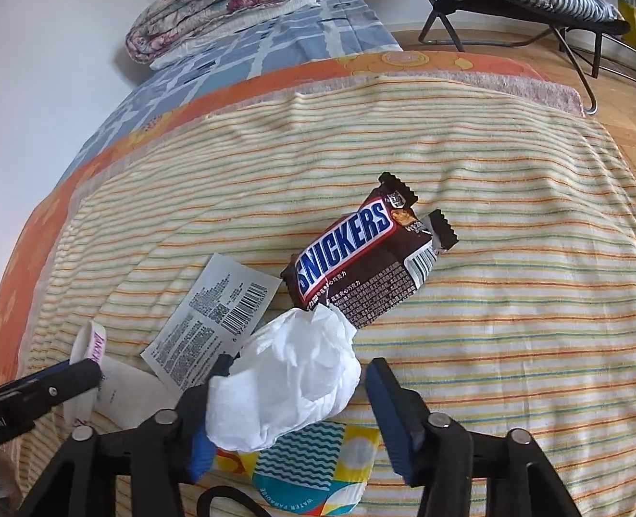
i need the depth for the spot at <155, 159> 10.6 inches.
What is the distance between the camera and the colourful packet at pixel <314, 473>? 3.5 inches.
What's the distance from my viewpoint to the spot at <71, 333>? 7.1 inches.
Out of the crumpled white tissue at pixel <290, 382> and the white printed packet at pixel <208, 324>, which is closer in? The crumpled white tissue.
Is the spot at <438, 391> or the spot at <501, 471> the nearer one? The spot at <501, 471>.
What's the range from the camera to the spot at <232, 385>? 3.0 inches.
What's the depth of the spot at <335, 256> in this frame? 5.2 inches.
If I drew a straight line from the colourful packet at pixel <314, 473> to the white printed packet at pixel <208, 324>, how long would it be? 3.6 inches.
